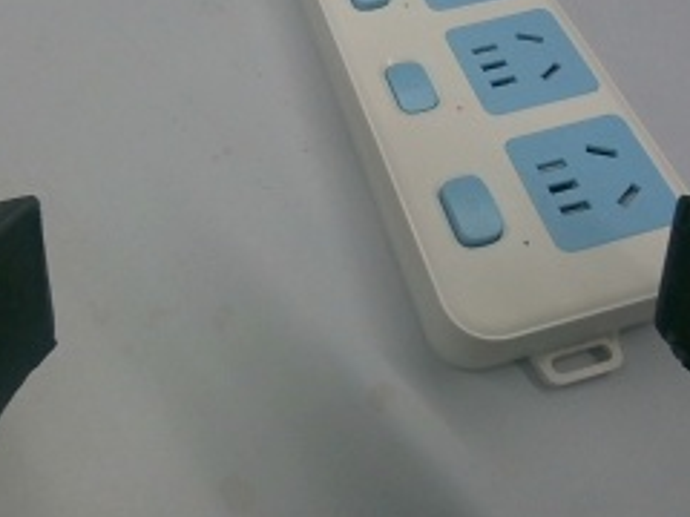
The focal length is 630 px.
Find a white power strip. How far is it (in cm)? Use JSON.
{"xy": [527, 185], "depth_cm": 15.8}
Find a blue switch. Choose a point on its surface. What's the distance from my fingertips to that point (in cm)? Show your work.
Where the fingertips would meet: pixel (344, 213), depth ≈ 11.2 cm
Blue switch: pixel (472, 211), depth ≈ 15.3 cm
Forward = object depth - fingertip depth = 15.3 - 11.2 = 4.1 cm
Right of the fingertips ≈ 3.5 cm
Down from the fingertips ≈ 0.2 cm
Distance = √(forward² + right² + down²) = √(4.1² + 3.5² + 0.2²) = 5.4 cm
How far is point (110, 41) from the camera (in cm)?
23.3
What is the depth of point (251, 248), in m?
0.185
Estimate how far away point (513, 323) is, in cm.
14.1
